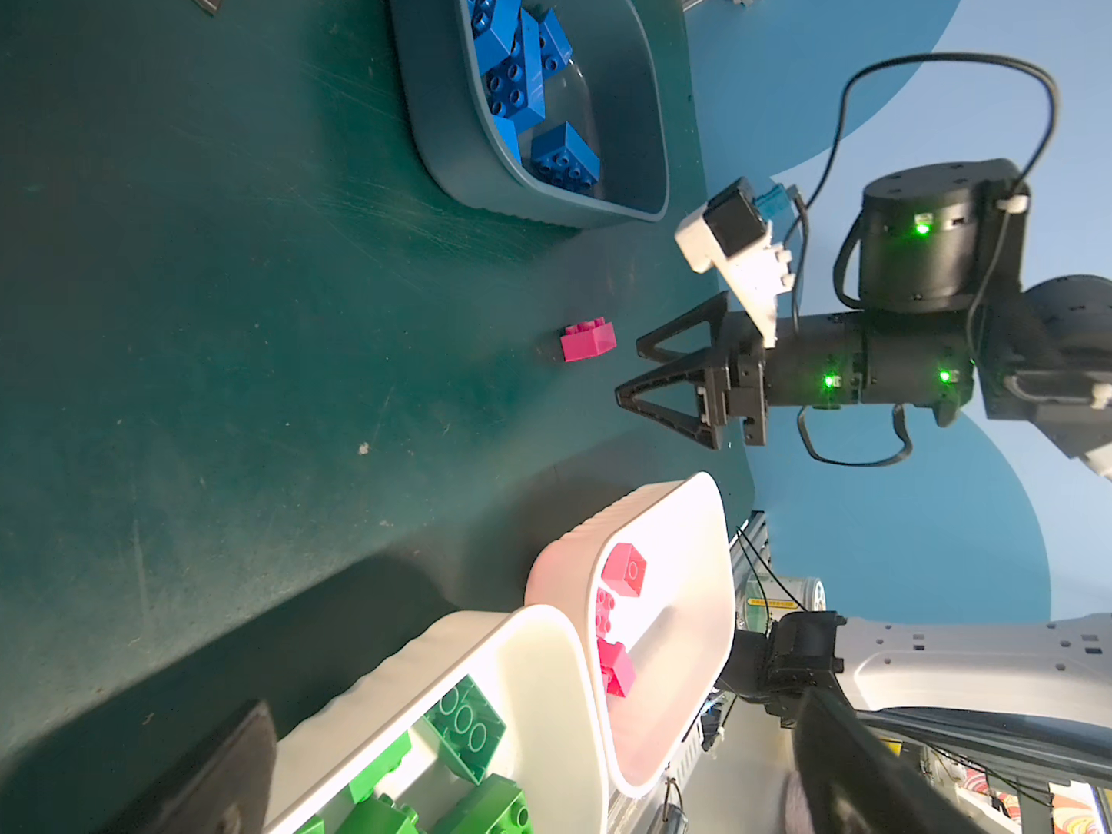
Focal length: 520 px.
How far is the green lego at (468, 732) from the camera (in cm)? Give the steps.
Physical span: about 3.5 cm
Edge pixels: (440, 756), (494, 711)
Span in pixels = sqrt((494 - 440)^2 + (756 - 711)^2) = 70 px
Distance = focal length * physical span / span in pixels = 520 * 3.5 / 70 = 26.0 cm
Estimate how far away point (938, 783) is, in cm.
102.3
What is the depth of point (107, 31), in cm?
18.8
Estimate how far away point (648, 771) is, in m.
0.344
